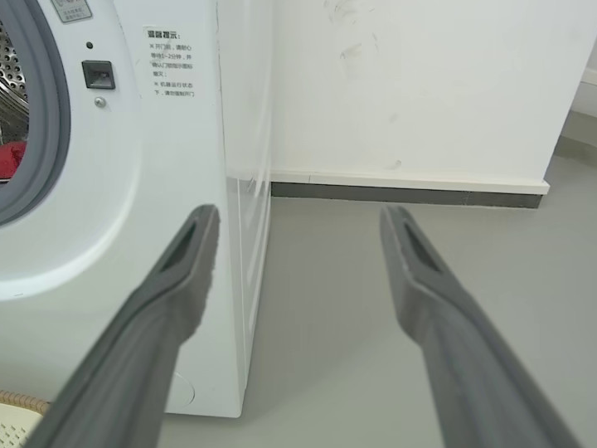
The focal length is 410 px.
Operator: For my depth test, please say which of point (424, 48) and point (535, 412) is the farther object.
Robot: Point (424, 48), I'd say.
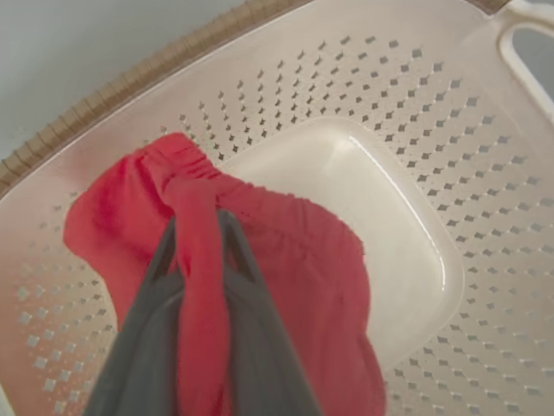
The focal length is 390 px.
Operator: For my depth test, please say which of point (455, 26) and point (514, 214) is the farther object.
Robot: Point (514, 214), I'd say.
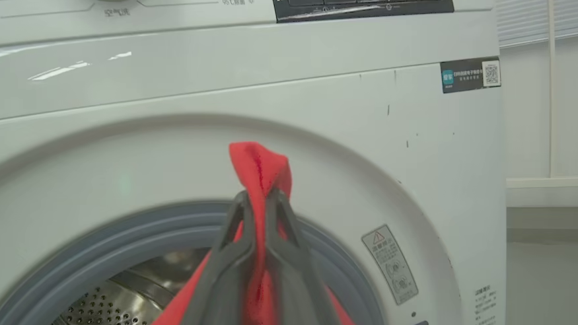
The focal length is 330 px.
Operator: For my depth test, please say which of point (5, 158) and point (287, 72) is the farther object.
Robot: Point (287, 72), I'd say.
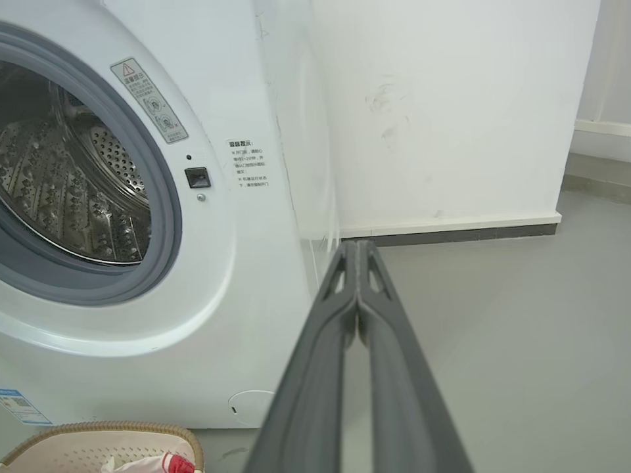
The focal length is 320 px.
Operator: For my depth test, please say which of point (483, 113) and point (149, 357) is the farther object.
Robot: Point (483, 113), I'd say.
